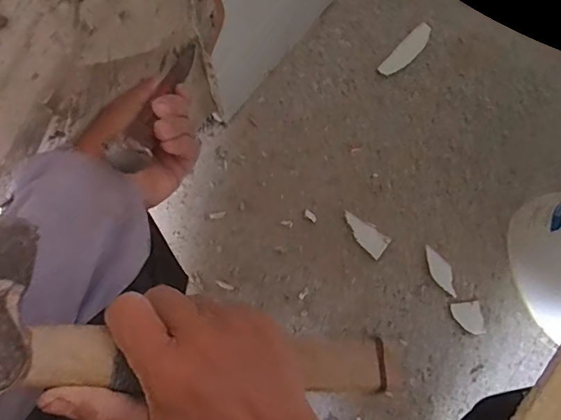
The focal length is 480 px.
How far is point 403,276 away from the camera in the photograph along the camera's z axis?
0.63 m

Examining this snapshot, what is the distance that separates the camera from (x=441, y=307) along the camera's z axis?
62.6 cm

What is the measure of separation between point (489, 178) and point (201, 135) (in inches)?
15.96

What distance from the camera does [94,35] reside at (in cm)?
34.5

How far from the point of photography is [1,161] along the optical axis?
343 millimetres

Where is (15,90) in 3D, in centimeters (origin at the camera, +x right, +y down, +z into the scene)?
(-17.2, -7.8, 30.9)

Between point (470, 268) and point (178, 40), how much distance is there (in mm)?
464

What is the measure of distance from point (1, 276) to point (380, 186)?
518 mm

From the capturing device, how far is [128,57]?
0.40 m

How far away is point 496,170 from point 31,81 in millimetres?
581

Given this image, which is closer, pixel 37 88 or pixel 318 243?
pixel 37 88

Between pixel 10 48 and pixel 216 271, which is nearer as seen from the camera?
pixel 10 48

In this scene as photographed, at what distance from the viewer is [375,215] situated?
65.0 centimetres

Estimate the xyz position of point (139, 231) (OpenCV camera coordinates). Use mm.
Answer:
(-105, 16, 355)

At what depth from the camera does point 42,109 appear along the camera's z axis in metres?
0.35

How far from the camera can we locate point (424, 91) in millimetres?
690

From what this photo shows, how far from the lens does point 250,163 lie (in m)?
0.67

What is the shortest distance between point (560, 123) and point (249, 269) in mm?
483

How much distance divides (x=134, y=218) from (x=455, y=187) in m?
0.47

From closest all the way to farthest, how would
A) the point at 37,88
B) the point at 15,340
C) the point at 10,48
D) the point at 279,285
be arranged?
the point at 15,340 < the point at 10,48 < the point at 37,88 < the point at 279,285

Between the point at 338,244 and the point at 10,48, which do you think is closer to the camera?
the point at 10,48

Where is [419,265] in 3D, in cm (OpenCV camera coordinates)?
(18.5, 7.5, 63.8)

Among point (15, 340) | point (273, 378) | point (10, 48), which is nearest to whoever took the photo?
point (15, 340)
